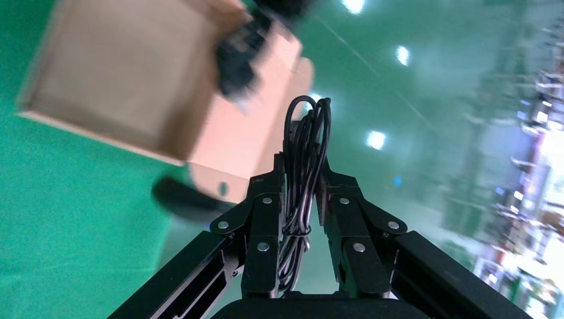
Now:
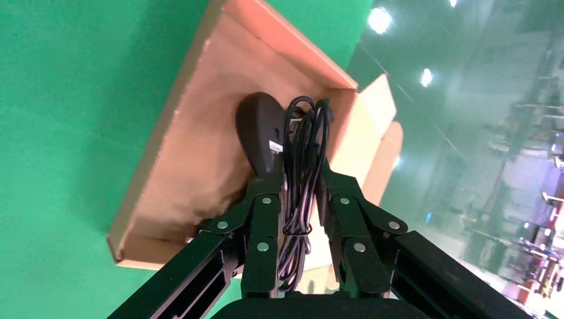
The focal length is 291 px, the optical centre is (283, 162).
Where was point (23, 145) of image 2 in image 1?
out of view
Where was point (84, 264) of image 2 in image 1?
[19, 139]
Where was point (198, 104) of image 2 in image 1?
[104, 18]
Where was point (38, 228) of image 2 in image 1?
out of view
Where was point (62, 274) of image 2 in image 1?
[1, 144]
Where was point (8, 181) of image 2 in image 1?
out of view
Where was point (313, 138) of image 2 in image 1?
on the gripper
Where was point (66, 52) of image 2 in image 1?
out of view
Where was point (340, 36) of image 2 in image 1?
out of view
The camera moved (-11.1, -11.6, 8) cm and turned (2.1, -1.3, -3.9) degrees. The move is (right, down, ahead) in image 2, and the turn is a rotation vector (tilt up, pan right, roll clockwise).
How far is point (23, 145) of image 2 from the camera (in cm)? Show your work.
In image 1: out of view, so can't triangulate
Depth by eye ≈ 19.8 cm
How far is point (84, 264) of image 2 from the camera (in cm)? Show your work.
In image 1: (19, 139)
Lens distortion: small
Without the rotation = (19, 139) rotated by (-2.1, 1.3, 3.9) degrees = (33, 133)
Shift in y = 133 − 264 = -131 px
Pixels from centre = 133 − 162 = -29 px
Depth = (focal length × move down − pixels from centre × move ahead) / shift = (291 × (-11.6) − (-29) × 8) / (-131) = (-3375.6 − (-232)) / (-131) = -3143.6 / (-131) = 24.0 cm
